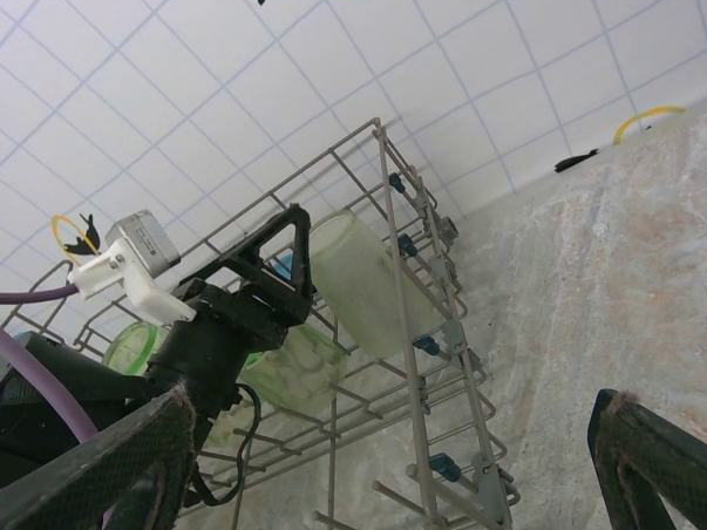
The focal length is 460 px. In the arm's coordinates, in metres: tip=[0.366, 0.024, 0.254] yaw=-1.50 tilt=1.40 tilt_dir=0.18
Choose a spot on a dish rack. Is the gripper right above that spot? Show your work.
Dish rack: pixel (454, 382)
Going straight down, the gripper lands: below the picture
Gap right in the picture ≈ -0.095 m
Gap up in the picture ≈ 0.192 m
Picture right, in the arm's axes = (cos(yaw), sin(yaw)) = (cos(-1.50), sin(-1.50)) = (0.071, -0.997)
Picture up, in the arm's axes = (-sin(yaw), cos(yaw)) = (0.997, 0.071)
Move = gap right × picture right + gap up × picture up = -0.095 × (0.071, -0.997) + 0.192 × (0.997, 0.071) = (0.185, 0.108) m
New position = tip + move = (0.366, 0.024) + (0.185, 0.108) = (0.551, 0.132) m
Distance to move = √(0.185² + 0.108²) = 0.214 m
Lined up (within 0.02 m)? 0.214 ≥ 0.02, so no
